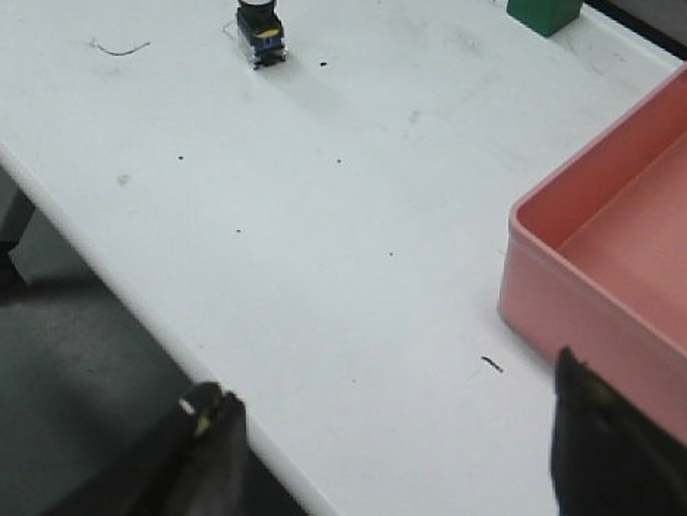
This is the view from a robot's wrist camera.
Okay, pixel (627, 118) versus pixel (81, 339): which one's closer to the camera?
pixel (627, 118)

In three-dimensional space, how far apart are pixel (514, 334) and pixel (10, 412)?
100.0cm

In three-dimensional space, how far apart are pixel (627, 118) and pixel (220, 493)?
39.7cm

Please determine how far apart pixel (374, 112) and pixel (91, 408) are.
84.6cm

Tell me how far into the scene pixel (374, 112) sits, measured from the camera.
57.4cm

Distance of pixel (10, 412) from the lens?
120.5cm

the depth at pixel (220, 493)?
10.3cm

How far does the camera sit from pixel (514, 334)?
46.4cm

